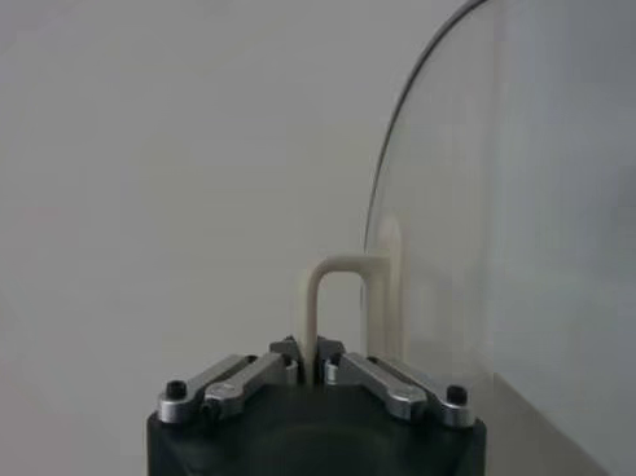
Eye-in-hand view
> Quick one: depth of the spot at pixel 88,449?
It's about 58.1cm away.
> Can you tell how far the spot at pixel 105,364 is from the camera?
57.0cm or so.
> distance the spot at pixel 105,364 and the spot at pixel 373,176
Somewhere around 45.0cm.
